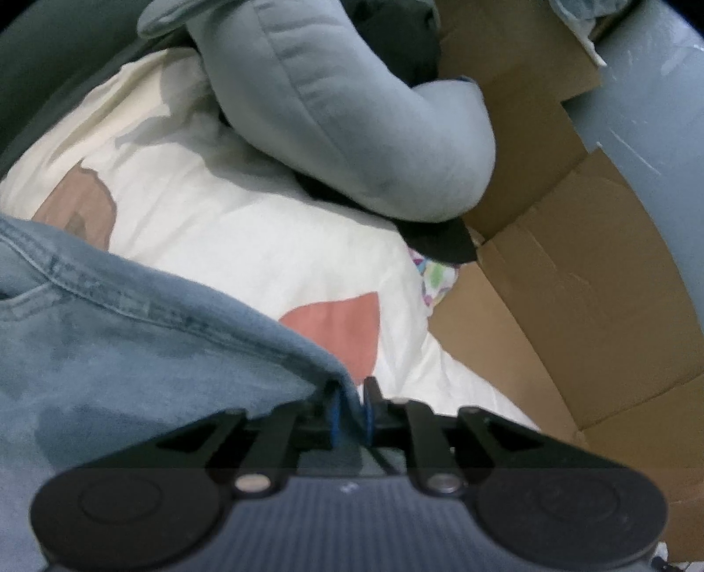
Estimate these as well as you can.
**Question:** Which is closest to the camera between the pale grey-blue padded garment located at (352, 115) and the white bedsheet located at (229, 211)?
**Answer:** pale grey-blue padded garment

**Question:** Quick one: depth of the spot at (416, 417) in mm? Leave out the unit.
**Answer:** 89

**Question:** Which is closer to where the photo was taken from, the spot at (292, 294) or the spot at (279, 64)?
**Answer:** spot at (279, 64)

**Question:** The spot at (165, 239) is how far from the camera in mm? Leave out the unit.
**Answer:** 145

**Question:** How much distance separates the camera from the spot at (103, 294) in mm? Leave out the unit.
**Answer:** 110

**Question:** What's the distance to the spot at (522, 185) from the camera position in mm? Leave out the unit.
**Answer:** 317

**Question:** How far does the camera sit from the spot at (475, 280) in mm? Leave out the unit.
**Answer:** 378

